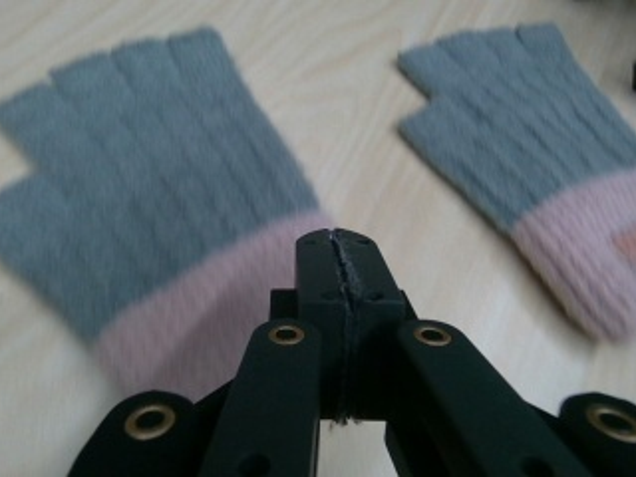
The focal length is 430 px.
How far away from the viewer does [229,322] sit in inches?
4.68

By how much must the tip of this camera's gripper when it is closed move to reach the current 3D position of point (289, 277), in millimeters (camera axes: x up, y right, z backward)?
(-4, -12, -11)

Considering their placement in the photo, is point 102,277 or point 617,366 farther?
point 617,366

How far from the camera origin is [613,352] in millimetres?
159

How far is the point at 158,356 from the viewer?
0.11 metres

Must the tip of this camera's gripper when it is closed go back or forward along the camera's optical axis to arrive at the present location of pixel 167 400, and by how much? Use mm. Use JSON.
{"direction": "back", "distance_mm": 54}

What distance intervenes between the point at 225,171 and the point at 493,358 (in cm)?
11.3

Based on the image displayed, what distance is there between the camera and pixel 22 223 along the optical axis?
135 millimetres

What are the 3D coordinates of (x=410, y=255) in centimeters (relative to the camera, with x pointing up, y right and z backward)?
(-0.6, 3.4, -16.3)

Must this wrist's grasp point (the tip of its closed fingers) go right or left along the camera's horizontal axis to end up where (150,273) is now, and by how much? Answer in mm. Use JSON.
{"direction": "left", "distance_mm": 53}

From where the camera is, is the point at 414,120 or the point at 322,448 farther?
the point at 414,120

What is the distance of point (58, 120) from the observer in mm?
156

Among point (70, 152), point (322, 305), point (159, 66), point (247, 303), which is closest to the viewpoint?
point (322, 305)

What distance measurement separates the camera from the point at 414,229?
0.17m

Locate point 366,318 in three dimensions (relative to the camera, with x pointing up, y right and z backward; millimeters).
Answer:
(-15, 9, -80)

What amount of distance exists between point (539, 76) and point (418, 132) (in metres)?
0.08

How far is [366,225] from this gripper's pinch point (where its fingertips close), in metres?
0.06

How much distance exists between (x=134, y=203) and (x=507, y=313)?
0.14 m

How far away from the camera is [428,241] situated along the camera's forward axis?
0.17 metres

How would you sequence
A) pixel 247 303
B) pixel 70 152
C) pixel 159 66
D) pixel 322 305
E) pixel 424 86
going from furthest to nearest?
pixel 424 86 → pixel 159 66 → pixel 70 152 → pixel 247 303 → pixel 322 305

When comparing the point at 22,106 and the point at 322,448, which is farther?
the point at 22,106

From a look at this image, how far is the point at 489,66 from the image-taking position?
8.43 inches

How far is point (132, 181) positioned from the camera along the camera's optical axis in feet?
0.47

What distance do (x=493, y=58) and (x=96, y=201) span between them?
0.20m

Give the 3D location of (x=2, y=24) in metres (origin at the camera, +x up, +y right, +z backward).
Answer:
(0.094, -0.138, -0.180)

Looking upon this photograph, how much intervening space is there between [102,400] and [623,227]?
0.19 metres

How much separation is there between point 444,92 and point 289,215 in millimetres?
106
